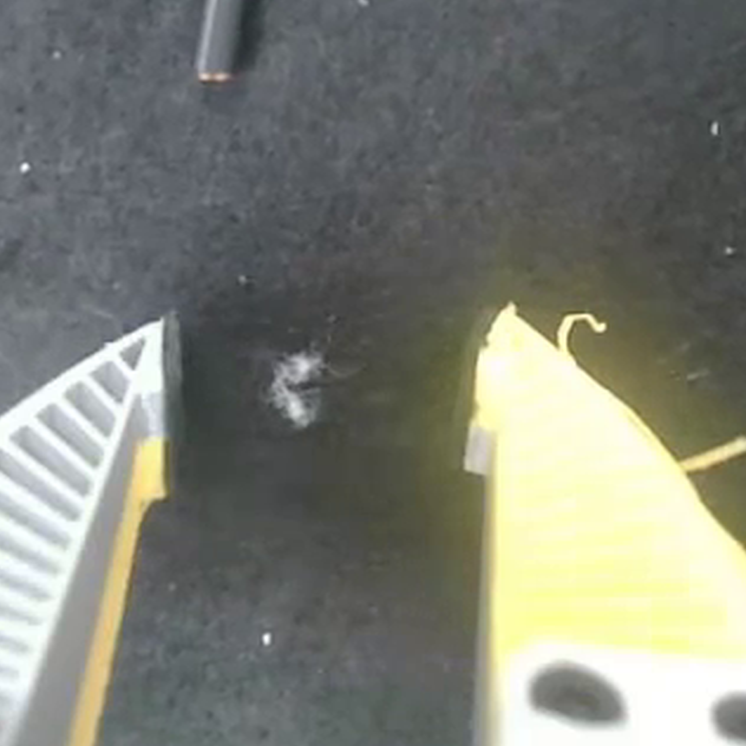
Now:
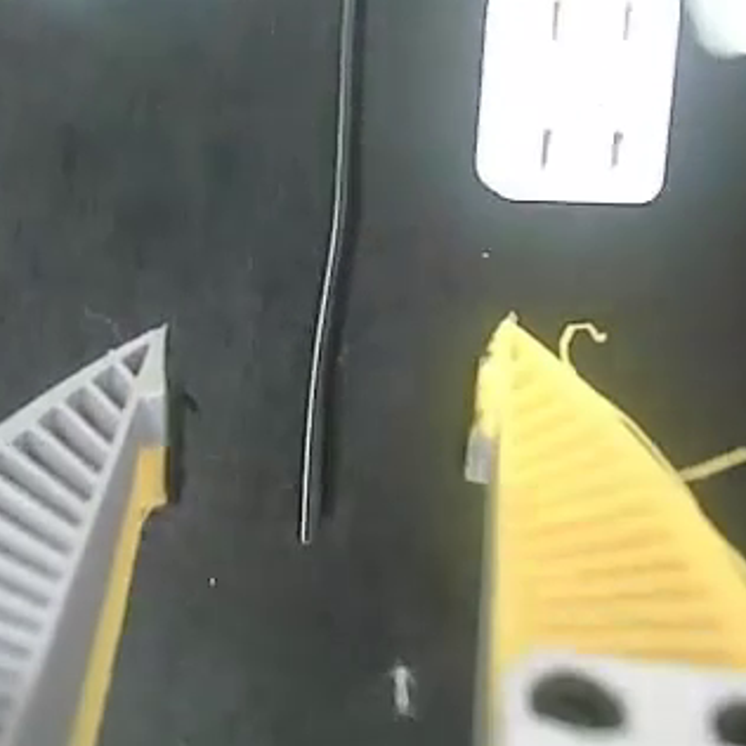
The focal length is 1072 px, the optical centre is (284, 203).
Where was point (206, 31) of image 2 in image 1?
out of view
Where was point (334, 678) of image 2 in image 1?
[200, 345]
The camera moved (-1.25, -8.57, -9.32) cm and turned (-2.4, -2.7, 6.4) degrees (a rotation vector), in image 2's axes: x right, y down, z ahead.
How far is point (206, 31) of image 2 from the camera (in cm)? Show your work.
In image 1: out of view, so can't triangulate
Depth by eye ≈ 19.7 cm
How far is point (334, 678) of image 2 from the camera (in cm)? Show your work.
In image 1: (200, 345)
Lens distortion: small
With the camera's turn undone = (200, 345) rotated by (2.4, 2.7, -6.4) degrees = (265, 305)
Shift in y = 305 − 678 = -373 px
Pixels from centre = 305 − 203 = 102 px
Depth = (focal length × move down − pixels from centre × move ahead) / shift = (1072 × (-8.57) − 102 × (-9.32)) / (-373) = (-9187.04 − (-950.64)) / (-373) = -8236.4 / (-373) = 22.1 cm
